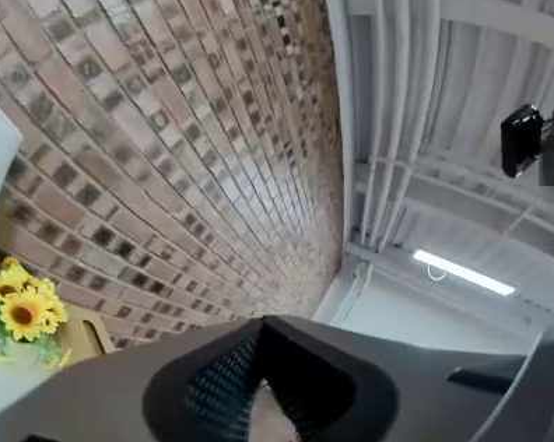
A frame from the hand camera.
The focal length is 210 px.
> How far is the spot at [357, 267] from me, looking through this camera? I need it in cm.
317.5 cm
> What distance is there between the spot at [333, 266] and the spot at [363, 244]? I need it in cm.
51.7 cm
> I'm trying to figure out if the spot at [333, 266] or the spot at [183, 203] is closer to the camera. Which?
the spot at [183, 203]
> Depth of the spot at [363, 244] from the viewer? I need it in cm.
290.4 cm
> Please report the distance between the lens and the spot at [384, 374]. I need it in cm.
5.0 cm
